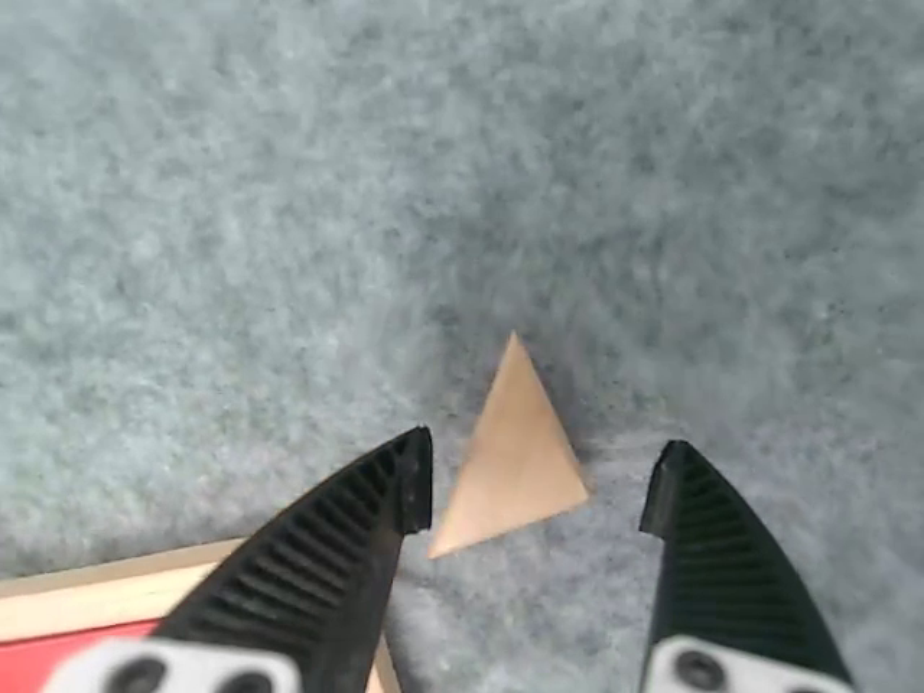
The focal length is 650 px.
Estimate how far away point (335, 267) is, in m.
0.125
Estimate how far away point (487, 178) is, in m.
0.118
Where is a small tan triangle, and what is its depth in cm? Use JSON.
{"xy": [517, 480], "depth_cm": 12.4}
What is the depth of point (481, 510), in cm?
12.6
